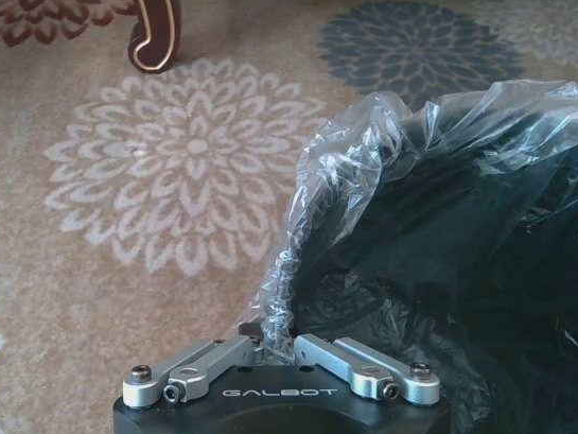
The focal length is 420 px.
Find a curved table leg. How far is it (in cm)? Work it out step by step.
Position in the image: (154, 41)
Opposite edges: (137, 23), (179, 21)
Size in the image = sqrt((179 - 137)**2 + (23 - 21)**2) = 42 px
Physical size ~ 7.2 cm
Distance from the camera = focal length * physical size / size in the image = 420 * 7.2 / 42 = 72.0 cm
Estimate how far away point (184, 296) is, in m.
0.502
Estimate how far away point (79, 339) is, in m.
0.470
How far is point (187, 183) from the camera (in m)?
0.601
